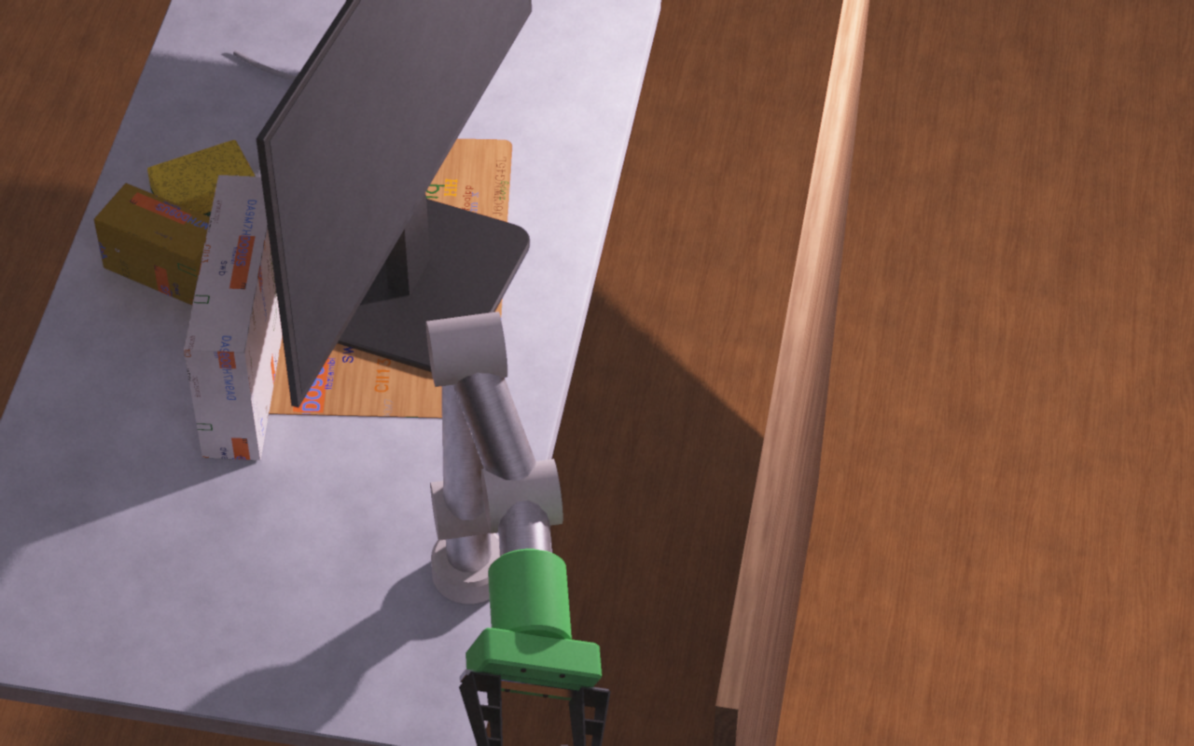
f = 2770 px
From where the camera sits, does the point at <270, 84> lie nearer than the monitor at <375, 180>? Write 1 for yes and 0 for no.

0

Could you estimate how far the sponge at <198, 175> is from the camera in m? Round it.

3.0 meters.

Quick one: depth of the box at <152, 241> in m? Round it.

2.9 meters.

How far would I have to move to get from the box at <152, 241> to the monitor at <375, 180> in a straight line in m? Round it.

0.3 meters.

For the point at <344, 63> and the point at <653, 599>, which is farther from the camera?

The point at <653, 599>.

